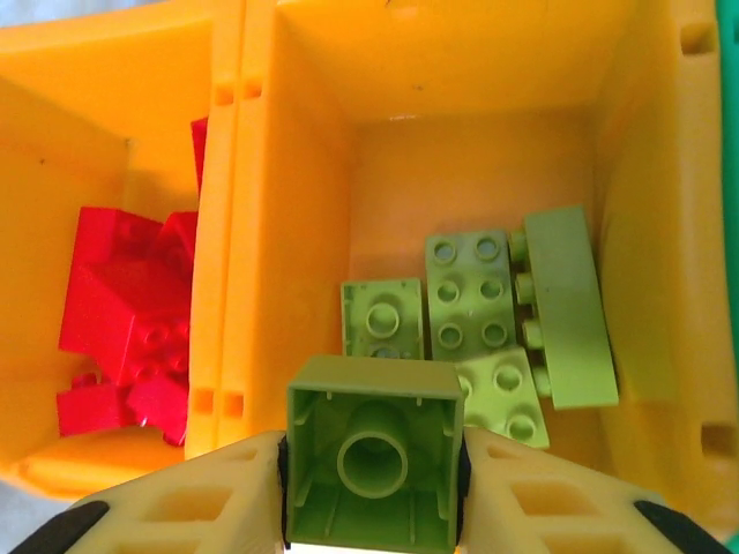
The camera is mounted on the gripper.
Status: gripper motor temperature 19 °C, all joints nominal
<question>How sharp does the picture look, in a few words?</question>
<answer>Slightly soft and grainy.</answer>
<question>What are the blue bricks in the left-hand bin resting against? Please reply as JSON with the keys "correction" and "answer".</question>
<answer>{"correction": "The bricks in the left-hand bin are red, not blue.", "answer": "They are piled together against one another in the orange bin."}</answer>
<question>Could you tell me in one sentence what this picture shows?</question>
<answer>A gripper holds a green toy brick over an orange bin with more green bricks in it, next to another orange bin of red bricks.</answer>
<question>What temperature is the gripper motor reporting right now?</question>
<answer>The gripper motor is reporting 19 °C.</answer>
